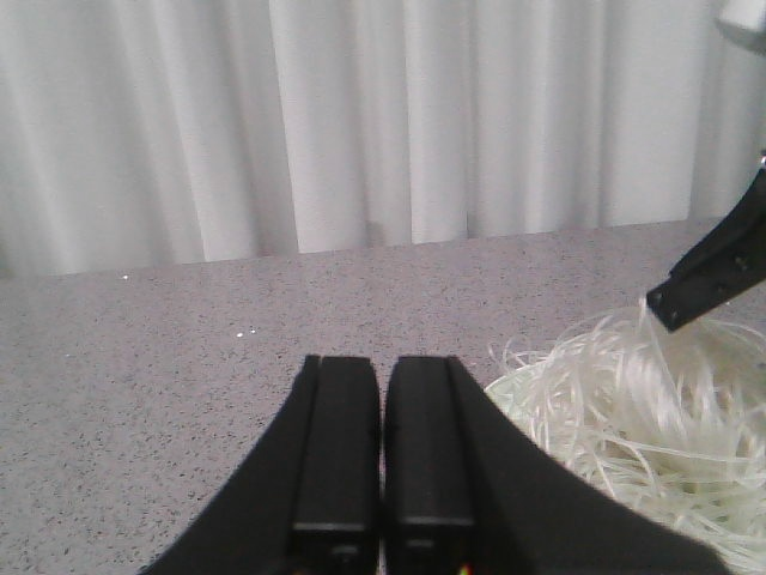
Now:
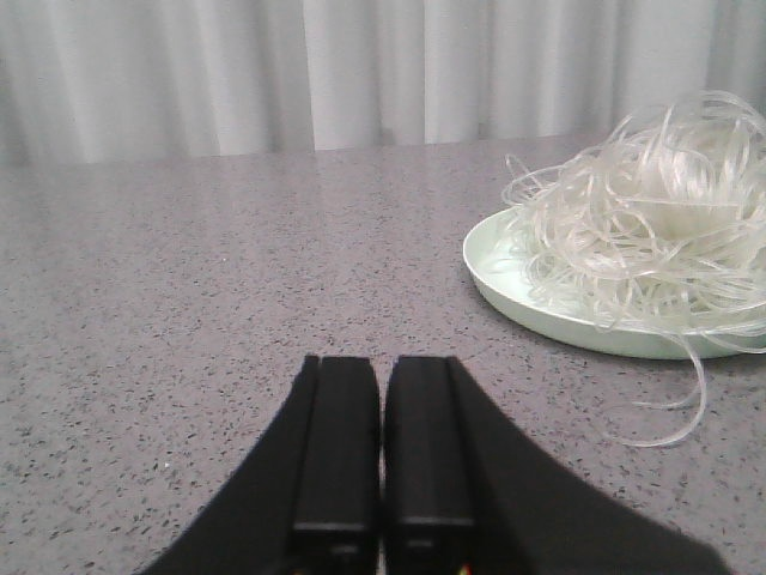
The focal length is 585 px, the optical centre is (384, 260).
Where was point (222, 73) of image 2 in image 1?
[205, 180]
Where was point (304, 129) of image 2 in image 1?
[291, 229]
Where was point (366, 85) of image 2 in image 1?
[353, 186]
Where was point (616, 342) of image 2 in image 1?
out of view
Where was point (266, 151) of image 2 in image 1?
[252, 252]
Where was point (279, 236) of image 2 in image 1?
[268, 394]
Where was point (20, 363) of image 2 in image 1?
out of view
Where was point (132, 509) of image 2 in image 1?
out of view
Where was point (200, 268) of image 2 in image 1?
[186, 448]
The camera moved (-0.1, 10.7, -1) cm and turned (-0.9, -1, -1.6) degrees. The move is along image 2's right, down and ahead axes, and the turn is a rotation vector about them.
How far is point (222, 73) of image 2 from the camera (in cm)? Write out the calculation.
Same point in image 1: (205, 180)
Lens distortion: small
With the camera's turn undone = (205, 180) rotated by (0.9, 1, 1.6) degrees = (218, 166)
Parallax in y = 166 − 73 = 93 px
Pixels from centre = 166 − 260 = -94 px
Depth = (focal length × move down − pixels from centre × move ahead) ÷ parallax = (585 × 10.7 − (-94) × (-1)) ÷ 93 = (6259.5 − 94) ÷ 93 = 6165.5 ÷ 93 = 66.3 cm
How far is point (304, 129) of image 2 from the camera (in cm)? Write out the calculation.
Same point in image 1: (291, 229)
Lens distortion: small
With the camera's turn undone = (291, 229) rotated by (0.9, 1, 1.6) degrees = (302, 217)
Parallax in y = 217 − 129 = 88 px
Pixels from centre = 217 − 260 = -43 px
Depth = (focal length × move down − pixels from centre × move ahead) ÷ parallax = (585 × 10.7 − (-43) × (-1)) ÷ 88 = (6259.5 − 43) ÷ 88 = 6216.5 ÷ 88 = 70.6 cm
